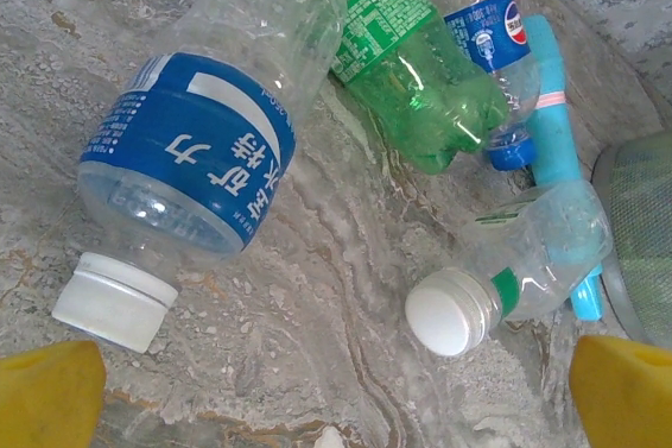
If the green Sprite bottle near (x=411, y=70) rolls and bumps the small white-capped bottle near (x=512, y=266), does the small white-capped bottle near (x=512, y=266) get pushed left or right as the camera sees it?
Right.
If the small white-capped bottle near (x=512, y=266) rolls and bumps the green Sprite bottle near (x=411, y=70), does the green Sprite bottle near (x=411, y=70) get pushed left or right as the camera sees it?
Left.
